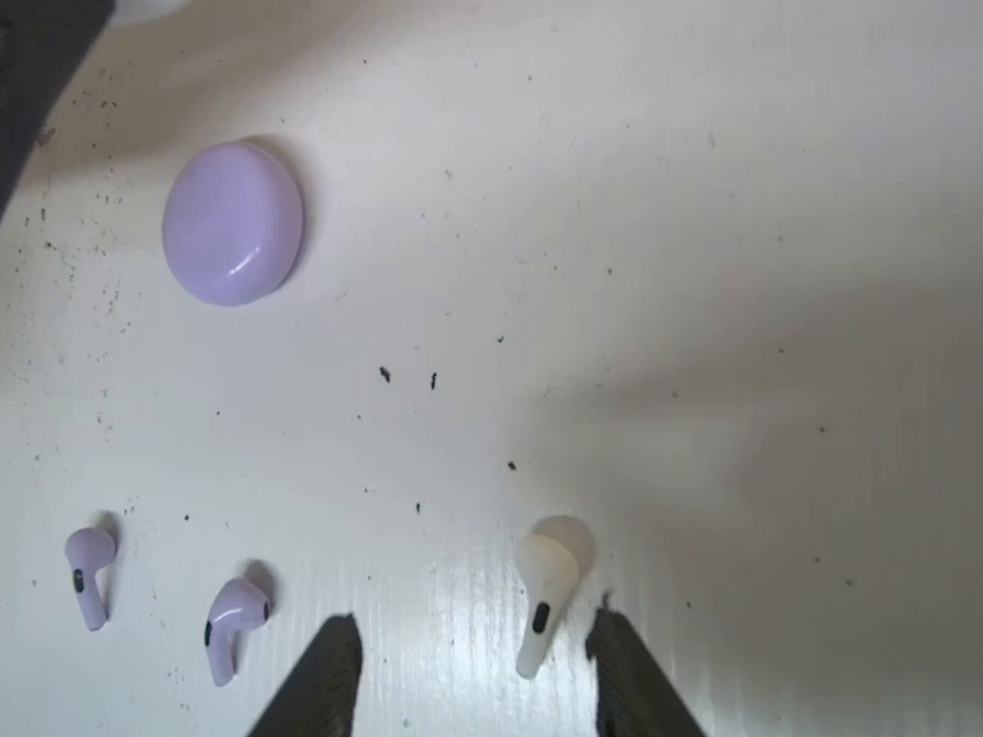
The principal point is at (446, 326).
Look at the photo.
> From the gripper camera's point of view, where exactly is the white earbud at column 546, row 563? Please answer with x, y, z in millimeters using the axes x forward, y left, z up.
(137, -18, -54)
